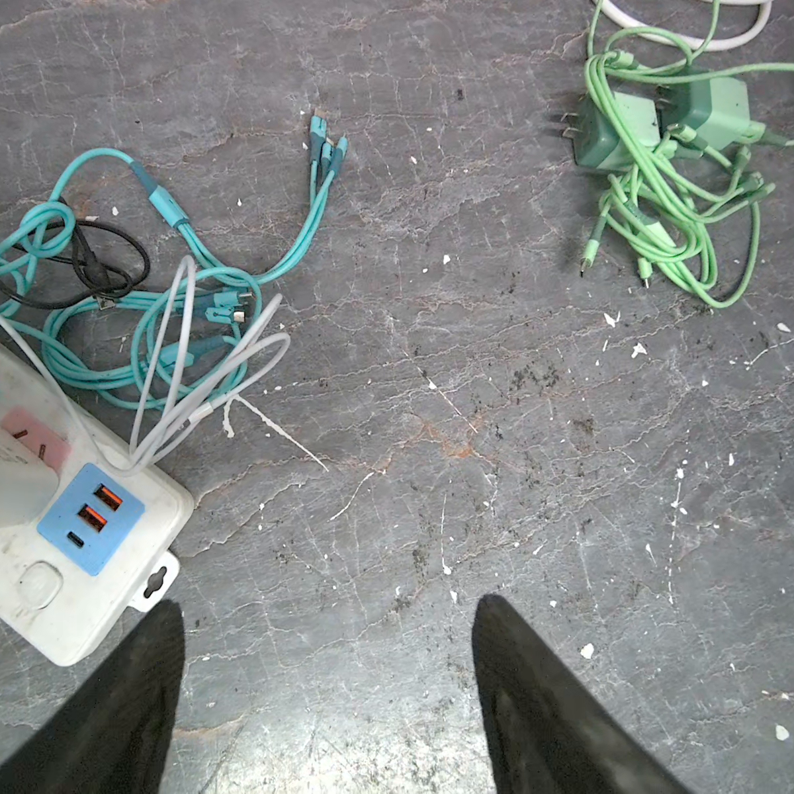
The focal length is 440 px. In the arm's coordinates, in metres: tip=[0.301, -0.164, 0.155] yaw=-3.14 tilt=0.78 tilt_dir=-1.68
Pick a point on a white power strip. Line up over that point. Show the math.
White power strip: pixel (80, 619)
Spot straight below the gripper: (296, 571)
Offset right in the image ≈ -0.092 m
Offset up in the image ≈ -0.015 m
Image right, in the arm's axes = (cos(yaw), sin(yaw)) = (cos(-3.14), sin(-3.14)) = (-1.000, -0.002)
Image up, in the arm's axes = (-sin(yaw), cos(yaw)) = (0.002, -1.000)
Move = offset right · image right + offset up · image up = -0.092 · (-1.000, -0.002) + (-0.015) · (0.002, -1.000) = (0.092, 0.015) m
New position = tip + move = (0.301, -0.164) + (0.092, 0.015) = (0.393, -0.149) m
Length of the move = √(0.092² + 0.015²) = 0.093 m
Lined up already (within 0.02 m)? 0.093 ≥ 0.02, so no
